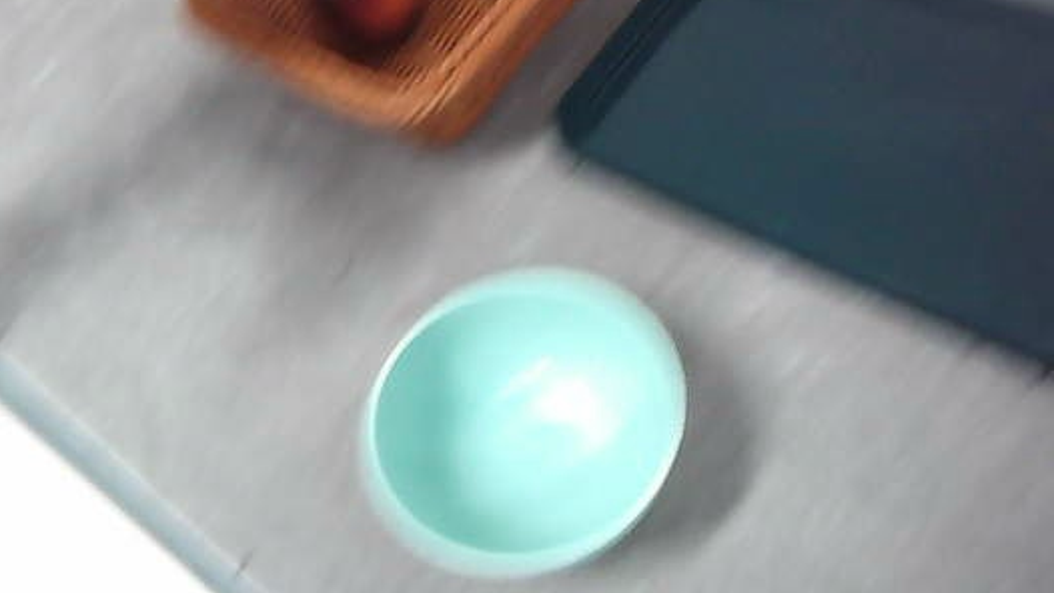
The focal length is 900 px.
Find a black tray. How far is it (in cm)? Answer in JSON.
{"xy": [856, 135], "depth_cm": 39.0}
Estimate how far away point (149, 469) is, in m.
0.44
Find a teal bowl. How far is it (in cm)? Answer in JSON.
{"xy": [528, 419], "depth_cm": 39.1}
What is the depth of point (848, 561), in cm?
32.9
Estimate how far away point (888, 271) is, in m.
0.36
